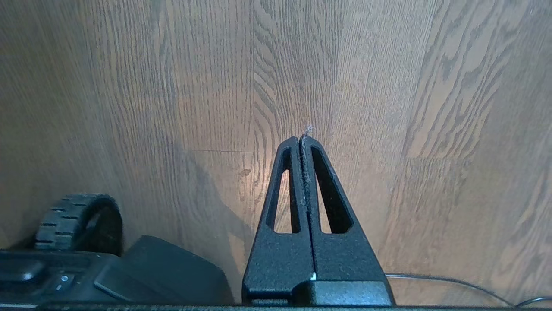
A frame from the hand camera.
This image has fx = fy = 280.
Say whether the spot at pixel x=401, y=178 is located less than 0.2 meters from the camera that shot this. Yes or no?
No.
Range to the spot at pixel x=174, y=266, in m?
~0.468 meters.
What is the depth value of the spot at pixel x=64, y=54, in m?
~0.415 meters.
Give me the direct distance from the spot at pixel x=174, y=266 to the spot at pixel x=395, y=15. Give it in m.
~0.515 meters.
